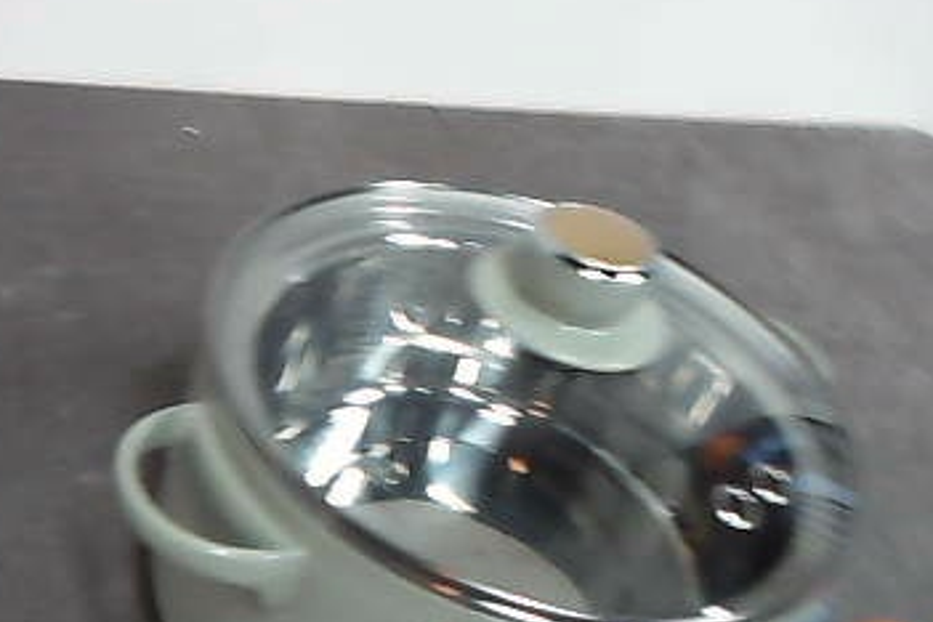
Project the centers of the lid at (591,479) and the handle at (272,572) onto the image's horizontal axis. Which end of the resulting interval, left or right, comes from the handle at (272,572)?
left
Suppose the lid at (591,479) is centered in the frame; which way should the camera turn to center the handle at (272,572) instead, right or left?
left
